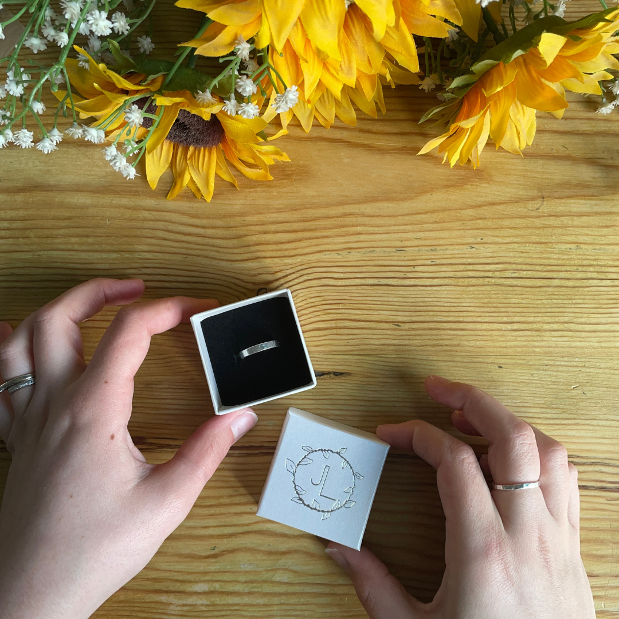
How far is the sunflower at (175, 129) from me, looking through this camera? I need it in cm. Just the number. 28.2
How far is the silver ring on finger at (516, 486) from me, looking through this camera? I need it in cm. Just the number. 27.6
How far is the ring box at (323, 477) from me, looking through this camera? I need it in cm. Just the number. 29.2
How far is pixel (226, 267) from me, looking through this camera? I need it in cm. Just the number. 31.2
